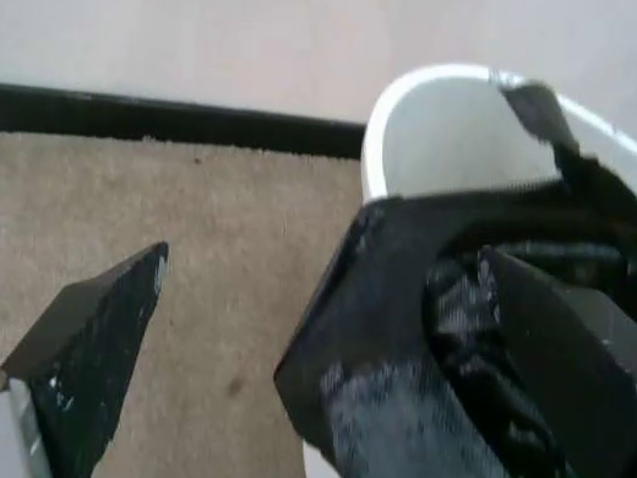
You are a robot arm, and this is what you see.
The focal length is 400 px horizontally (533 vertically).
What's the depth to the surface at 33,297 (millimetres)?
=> The surface at 33,297 sits about 405 millimetres away.
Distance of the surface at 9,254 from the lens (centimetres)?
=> Roughly 42.3 centimetres from the viewpoint.
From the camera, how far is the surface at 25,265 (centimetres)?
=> The camera is 42.1 centimetres from the surface at 25,265.
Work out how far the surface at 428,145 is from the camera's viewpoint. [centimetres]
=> Its depth is about 32.1 centimetres.
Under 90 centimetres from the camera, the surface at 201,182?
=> yes
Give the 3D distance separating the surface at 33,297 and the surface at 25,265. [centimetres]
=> approx 3.7 centimetres
